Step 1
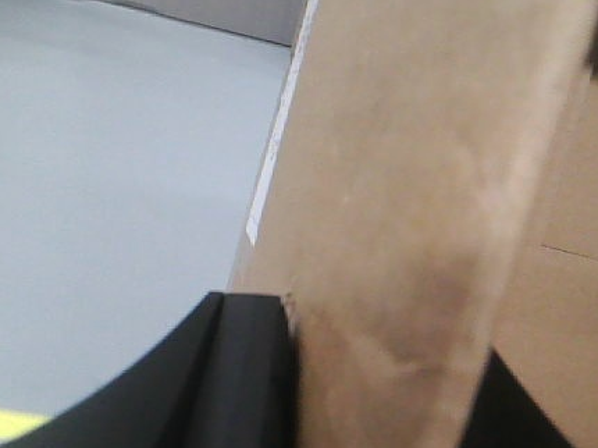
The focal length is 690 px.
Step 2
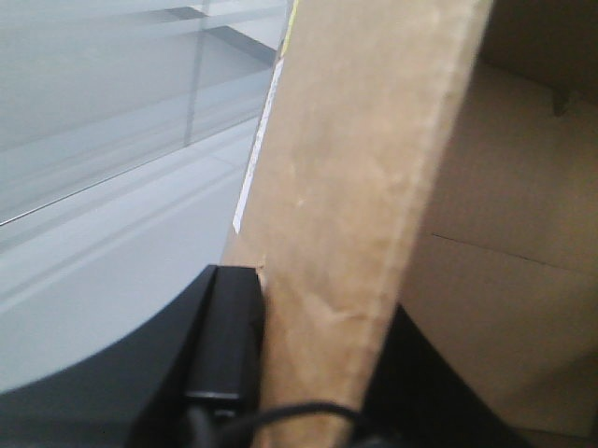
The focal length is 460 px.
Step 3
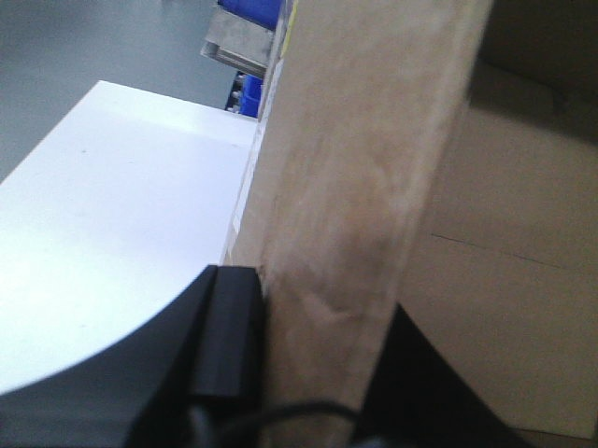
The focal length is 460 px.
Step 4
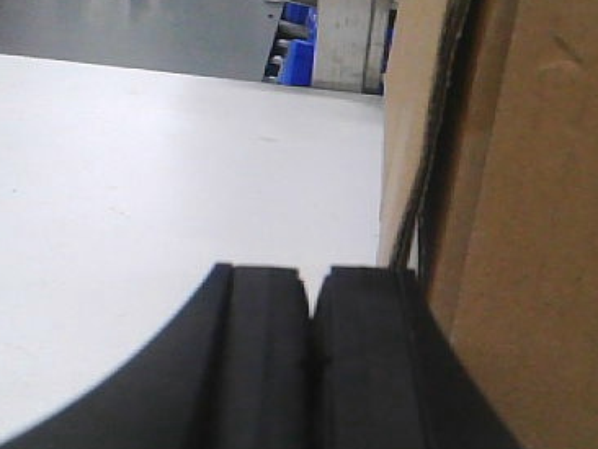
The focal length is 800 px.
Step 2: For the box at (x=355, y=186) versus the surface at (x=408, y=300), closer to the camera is the box at (x=355, y=186).
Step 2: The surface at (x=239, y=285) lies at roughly 0.105m from the camera.
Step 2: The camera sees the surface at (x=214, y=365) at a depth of 0.077m.
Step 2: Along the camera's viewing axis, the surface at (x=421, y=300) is 0.352m out.
